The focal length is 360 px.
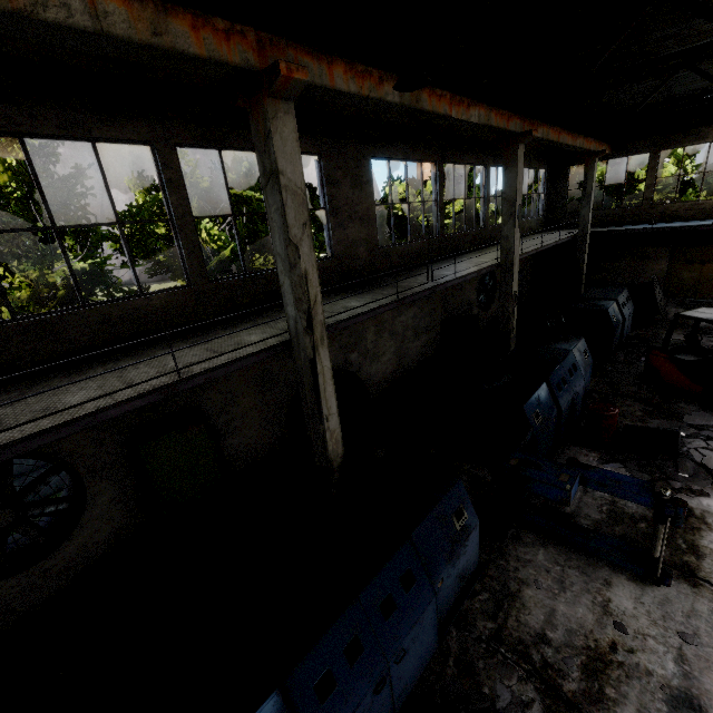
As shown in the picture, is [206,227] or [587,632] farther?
[206,227]

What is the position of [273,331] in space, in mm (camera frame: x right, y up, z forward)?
(-1603, 484, 6887)

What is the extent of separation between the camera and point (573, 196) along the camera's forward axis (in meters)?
20.6

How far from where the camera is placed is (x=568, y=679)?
4.64m

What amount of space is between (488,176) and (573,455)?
12.7 metres

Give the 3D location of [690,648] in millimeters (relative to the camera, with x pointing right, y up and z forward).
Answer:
(4490, -3935, 4797)

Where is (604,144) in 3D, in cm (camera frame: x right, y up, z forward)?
(1257, 1076, 1808)

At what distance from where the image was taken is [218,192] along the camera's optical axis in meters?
18.3

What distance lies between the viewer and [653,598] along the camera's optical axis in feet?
17.8

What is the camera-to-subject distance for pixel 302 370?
6.31 m

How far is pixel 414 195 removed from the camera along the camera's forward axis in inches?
902

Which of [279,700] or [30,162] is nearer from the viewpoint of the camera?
[279,700]

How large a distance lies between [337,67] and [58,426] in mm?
6282

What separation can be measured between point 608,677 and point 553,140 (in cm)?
1489

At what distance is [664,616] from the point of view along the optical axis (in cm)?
519

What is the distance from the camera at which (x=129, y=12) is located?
3582mm

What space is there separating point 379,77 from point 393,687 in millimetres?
9041

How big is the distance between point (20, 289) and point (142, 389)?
8.36 meters

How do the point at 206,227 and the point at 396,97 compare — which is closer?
the point at 396,97

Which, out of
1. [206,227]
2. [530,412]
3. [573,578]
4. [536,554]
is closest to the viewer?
[573,578]

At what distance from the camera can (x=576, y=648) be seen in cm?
494

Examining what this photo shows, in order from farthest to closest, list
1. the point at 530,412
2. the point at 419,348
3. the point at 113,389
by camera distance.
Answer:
the point at 419,348, the point at 530,412, the point at 113,389

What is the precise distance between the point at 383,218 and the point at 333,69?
20.7 metres
